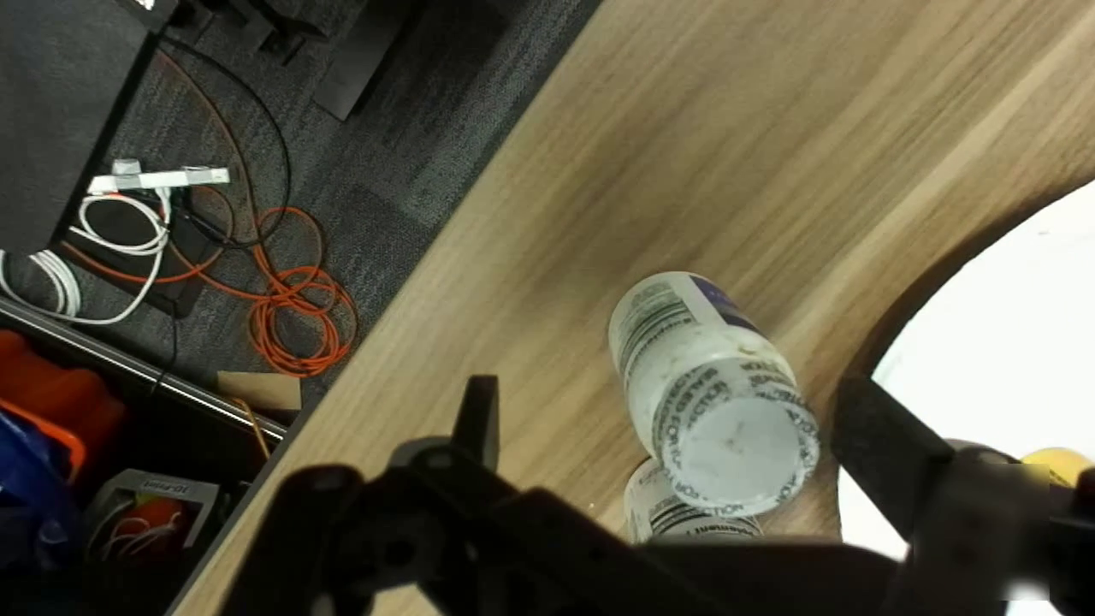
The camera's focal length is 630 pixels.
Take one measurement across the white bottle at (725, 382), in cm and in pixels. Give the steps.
True span ≈ 4.3 cm
Edge pixels: (640, 439), (775, 350)
Span in the image = √((775 − 640)² + (439 − 350)²) = 162 px
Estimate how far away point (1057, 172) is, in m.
0.216
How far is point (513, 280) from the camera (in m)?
0.224
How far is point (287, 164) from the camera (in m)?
1.232
